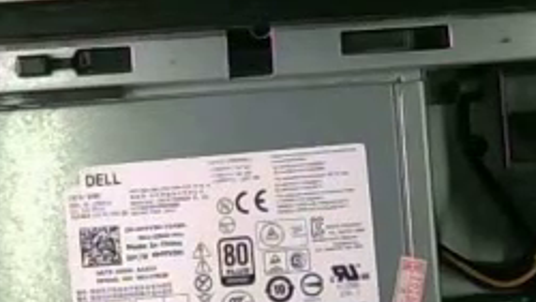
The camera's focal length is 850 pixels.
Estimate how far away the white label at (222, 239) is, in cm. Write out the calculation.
True span ≈ 7.7 cm
Endpoints: (69, 253), (372, 226)
Span in the image = sqrt((372 - 69)^2 + (253 - 226)^2) = 304 px
Distance from the camera = focal length * true span / span in the image = 850 * 7.7 / 304 = 21.5 cm
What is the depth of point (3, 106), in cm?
21.4
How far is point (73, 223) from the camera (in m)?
0.214
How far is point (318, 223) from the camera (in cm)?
21.6
